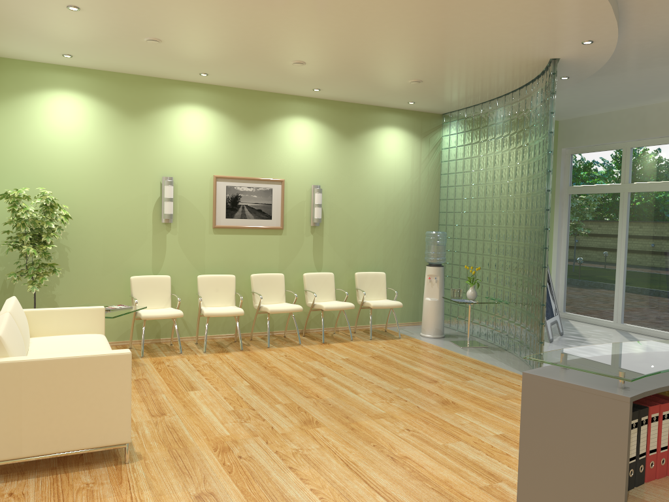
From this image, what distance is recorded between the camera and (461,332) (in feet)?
28.5

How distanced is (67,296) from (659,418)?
256 inches

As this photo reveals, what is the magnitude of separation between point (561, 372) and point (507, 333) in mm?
5479

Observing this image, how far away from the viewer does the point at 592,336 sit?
8688 millimetres

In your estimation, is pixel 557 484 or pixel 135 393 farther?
pixel 135 393

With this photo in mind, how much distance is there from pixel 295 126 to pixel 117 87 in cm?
236

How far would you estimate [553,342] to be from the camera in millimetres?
8117

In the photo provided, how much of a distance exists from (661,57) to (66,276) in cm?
722

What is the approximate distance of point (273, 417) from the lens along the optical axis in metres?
4.77

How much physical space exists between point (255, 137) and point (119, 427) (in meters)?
4.89

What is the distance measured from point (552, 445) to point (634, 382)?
0.38 meters

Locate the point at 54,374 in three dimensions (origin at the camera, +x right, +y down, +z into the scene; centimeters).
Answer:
(-173, 76, 357)

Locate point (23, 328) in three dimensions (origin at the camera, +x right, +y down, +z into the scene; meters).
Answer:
(-2.45, 0.61, 4.56)

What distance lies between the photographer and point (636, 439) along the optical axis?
6.73 ft

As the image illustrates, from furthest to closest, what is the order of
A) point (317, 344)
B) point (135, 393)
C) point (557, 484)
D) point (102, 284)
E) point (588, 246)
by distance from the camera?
point (588, 246)
point (317, 344)
point (102, 284)
point (135, 393)
point (557, 484)

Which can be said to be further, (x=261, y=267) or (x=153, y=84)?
(x=261, y=267)

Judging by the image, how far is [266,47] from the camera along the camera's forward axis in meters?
5.84

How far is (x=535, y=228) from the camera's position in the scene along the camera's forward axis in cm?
661

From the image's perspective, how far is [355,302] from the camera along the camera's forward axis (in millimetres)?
8688

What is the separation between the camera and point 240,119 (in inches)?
305

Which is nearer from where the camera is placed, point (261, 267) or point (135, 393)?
point (135, 393)

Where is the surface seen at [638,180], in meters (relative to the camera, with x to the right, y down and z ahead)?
(4.75, -1.10, 9.05)

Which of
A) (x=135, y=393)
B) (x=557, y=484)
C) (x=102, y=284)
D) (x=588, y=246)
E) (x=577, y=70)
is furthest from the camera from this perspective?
(x=588, y=246)
